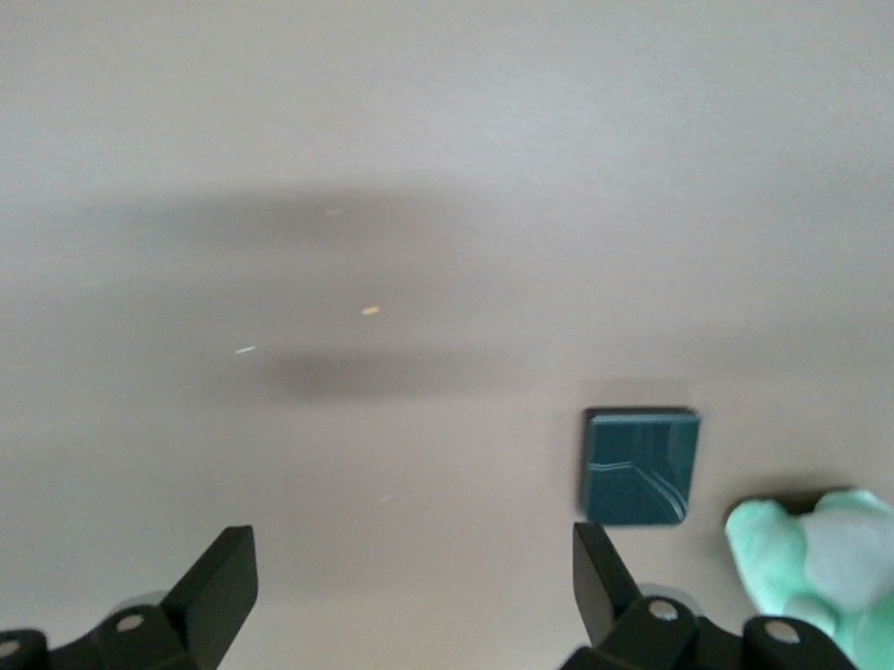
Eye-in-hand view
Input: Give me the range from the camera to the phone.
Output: 35.7 centimetres.
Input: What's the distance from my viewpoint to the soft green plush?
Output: 31.7 centimetres.
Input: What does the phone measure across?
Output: 7.5 centimetres.
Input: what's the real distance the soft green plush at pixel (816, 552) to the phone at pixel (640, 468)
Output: 10.7 centimetres.
